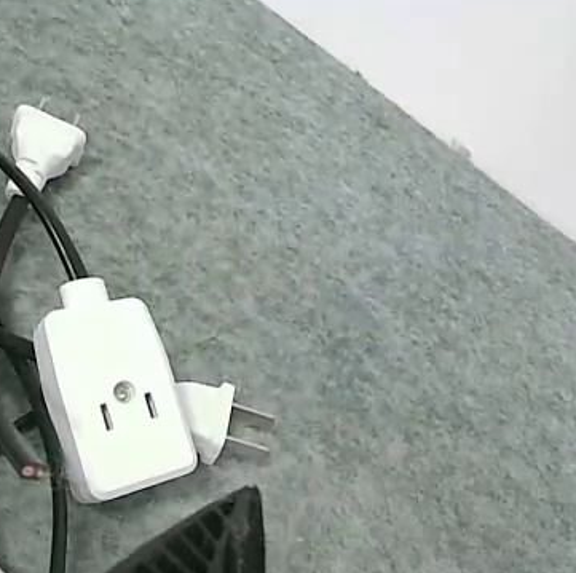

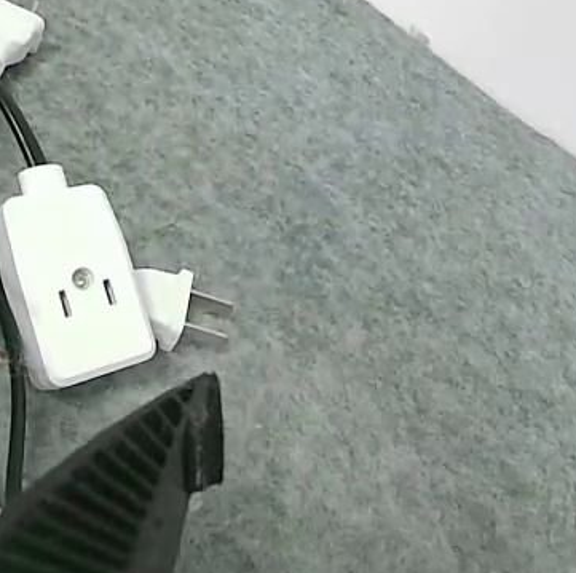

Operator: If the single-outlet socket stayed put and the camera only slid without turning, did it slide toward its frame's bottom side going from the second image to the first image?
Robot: no
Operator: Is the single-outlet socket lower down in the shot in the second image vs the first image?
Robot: no
